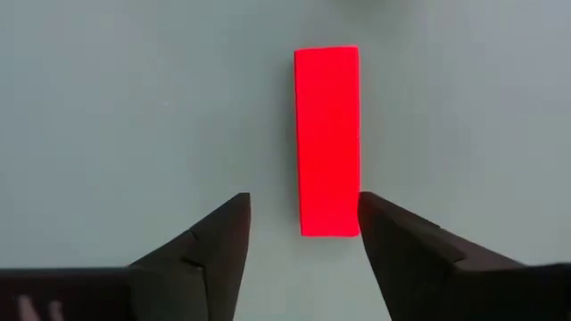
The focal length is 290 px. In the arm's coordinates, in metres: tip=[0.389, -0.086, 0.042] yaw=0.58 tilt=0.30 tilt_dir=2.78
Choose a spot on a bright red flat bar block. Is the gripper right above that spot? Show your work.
Bright red flat bar block: pixel (327, 141)
Going straight down, the gripper lands at: (318, 186)
Offset right in the picture ≈ 0.004 m
Offset up in the picture ≈ 0.022 m
Picture right, in the arm's axes = (cos(yaw), sin(yaw)) = (cos(0.58), sin(0.58)) = (0.836, 0.548)
Picture up, in the arm's axes = (-sin(yaw), cos(yaw)) = (-0.548, 0.836)
Move = offset right · picture right + offset up · picture up = 0.004 · (0.836, 0.548) + 0.022 · (-0.548, 0.836) = (-0.009, 0.021) m
Goal = tip + move = (0.389, -0.086) + (-0.009, 0.021) = (0.380, -0.065) m
Length of the move = √((-0.009)² + 0.021²) = 0.023 m
Lined up (within 0.02 m)? 0.023 ≥ 0.02, so no
